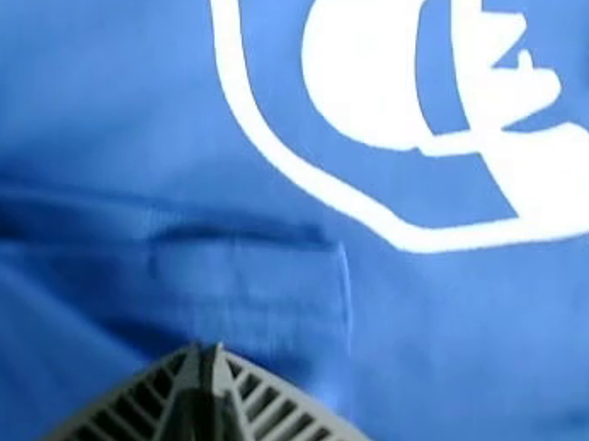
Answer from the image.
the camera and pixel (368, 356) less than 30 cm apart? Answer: yes
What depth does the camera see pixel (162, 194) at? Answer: roughly 15.1 cm
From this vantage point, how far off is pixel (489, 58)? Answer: roughly 16.0 cm
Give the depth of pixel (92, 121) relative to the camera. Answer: roughly 14.8 cm
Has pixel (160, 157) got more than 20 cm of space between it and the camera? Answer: no
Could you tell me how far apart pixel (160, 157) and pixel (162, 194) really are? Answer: roughly 0.7 cm
